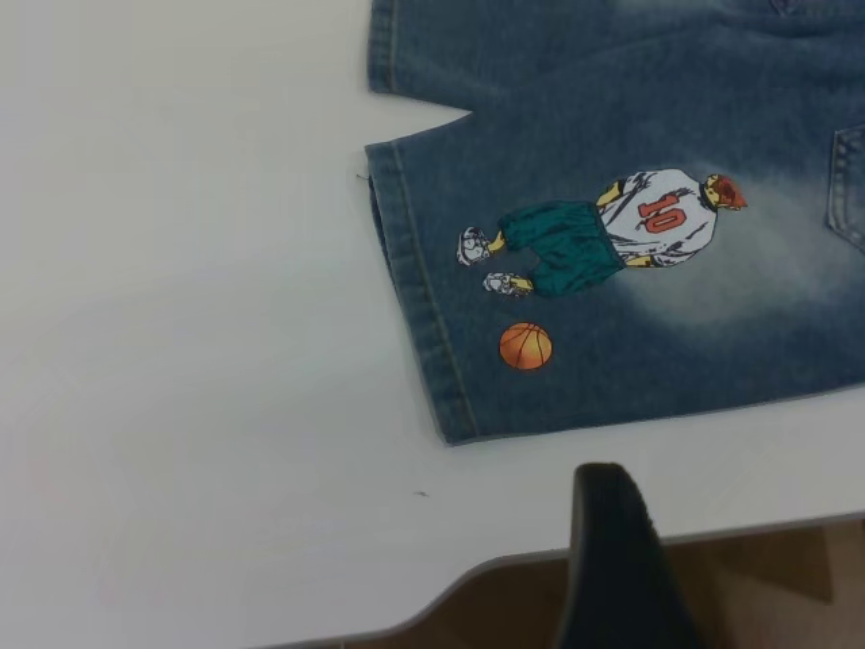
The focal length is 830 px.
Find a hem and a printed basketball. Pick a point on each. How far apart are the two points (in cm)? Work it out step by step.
Hem: pixel (442, 379), depth ≈ 42.4 cm
Printed basketball: pixel (523, 345), depth ≈ 42.7 cm
Offset across the image ≈ 4.5 cm
Depth offset = 42.7 − 42.4 = 0.3 cm
Straight-line distance = √(offset across the image² + depth offset²) = √(4.5² + 0.3²) = 4.5 cm
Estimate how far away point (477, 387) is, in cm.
42.1
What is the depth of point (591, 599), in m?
0.089
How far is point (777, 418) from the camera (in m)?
0.405
